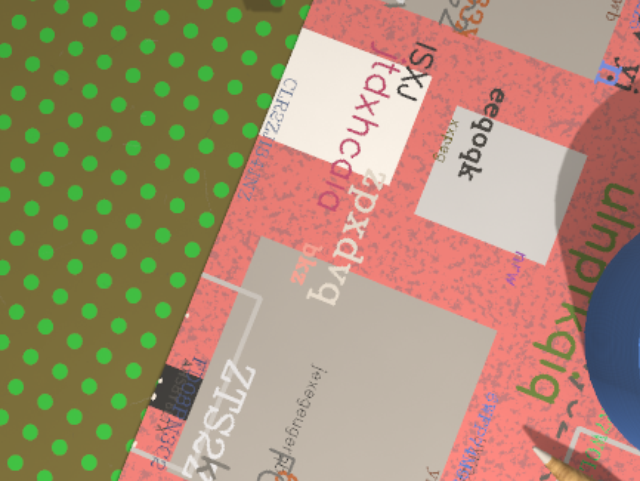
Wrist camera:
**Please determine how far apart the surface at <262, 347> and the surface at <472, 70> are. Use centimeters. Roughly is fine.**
14 cm

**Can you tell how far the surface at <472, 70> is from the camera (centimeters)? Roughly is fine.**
29 cm

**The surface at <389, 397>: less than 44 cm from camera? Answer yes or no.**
yes

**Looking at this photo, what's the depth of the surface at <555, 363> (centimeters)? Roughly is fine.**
28 cm

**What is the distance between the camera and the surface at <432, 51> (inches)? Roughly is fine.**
11 in

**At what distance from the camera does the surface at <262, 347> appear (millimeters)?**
284 mm

